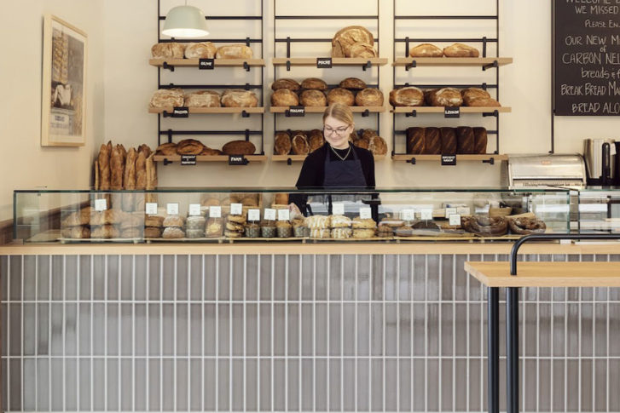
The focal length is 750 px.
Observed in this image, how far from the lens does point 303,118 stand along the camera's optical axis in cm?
503

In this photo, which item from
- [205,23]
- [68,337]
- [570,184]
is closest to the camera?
[68,337]

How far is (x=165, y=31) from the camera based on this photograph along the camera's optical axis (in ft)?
13.2

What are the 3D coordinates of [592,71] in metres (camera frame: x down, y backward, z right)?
(-0.90, -5.10, 1.87)

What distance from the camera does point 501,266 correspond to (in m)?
2.30

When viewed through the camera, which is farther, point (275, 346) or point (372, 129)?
point (372, 129)

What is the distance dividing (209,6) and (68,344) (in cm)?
275

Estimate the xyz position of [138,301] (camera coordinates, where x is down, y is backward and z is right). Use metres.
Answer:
(0.39, -3.09, -0.71)

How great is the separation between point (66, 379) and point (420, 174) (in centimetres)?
286

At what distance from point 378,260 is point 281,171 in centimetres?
206

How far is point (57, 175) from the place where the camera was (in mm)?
3945

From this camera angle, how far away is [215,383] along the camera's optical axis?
10.3ft

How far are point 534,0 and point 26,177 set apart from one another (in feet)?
11.5

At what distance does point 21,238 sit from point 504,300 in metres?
2.07

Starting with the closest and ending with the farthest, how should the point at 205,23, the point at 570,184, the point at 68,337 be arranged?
1. the point at 68,337
2. the point at 205,23
3. the point at 570,184

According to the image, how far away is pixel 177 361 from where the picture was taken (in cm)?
312

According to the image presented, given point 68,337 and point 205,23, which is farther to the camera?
point 205,23

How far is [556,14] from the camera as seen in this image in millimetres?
5091

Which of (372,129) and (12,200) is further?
(372,129)

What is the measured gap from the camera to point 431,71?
16.6 ft

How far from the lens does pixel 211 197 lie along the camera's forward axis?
9.97 ft

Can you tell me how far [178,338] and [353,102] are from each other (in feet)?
7.43

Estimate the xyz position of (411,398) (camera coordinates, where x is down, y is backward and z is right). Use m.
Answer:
(0.80, -3.16, 0.42)
